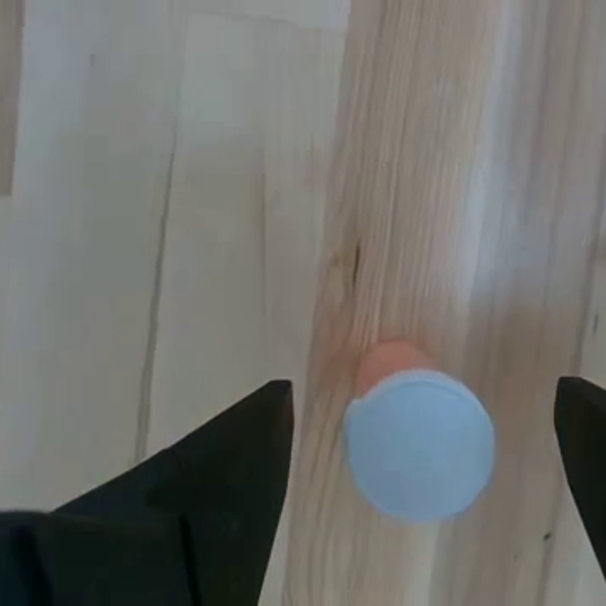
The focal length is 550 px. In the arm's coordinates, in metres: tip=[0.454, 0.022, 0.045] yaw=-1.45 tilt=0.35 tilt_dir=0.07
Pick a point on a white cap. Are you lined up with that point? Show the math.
White cap: at (418, 441)
Spot straight below the gripper: (414, 399)
Offset right in the picture ≈ -0.001 m
Offset up in the picture ≈ -0.005 m
Picture right, in the arm's axes = (cos(yaw), sin(yaw)) = (cos(-1.45), sin(-1.45)) = (0.121, -0.993)
Picture up, in the arm's axes = (-sin(yaw), cos(yaw)) = (0.993, 0.121)
Move = offset right * picture right + offset up * picture up = -0.001 * (0.121, -0.993) + (-0.005) * (0.993, 0.121) = (-0.005, 0.000) m
Goal = tip + move = (0.454, 0.022) + (-0.005, 0.000) = (0.449, 0.022) m
Distance to move = sqrt((-0.005)^2 + 0.000^2) = 0.005 m
Lined up (within 0.02 m)? 0.005 < 0.02, so yes
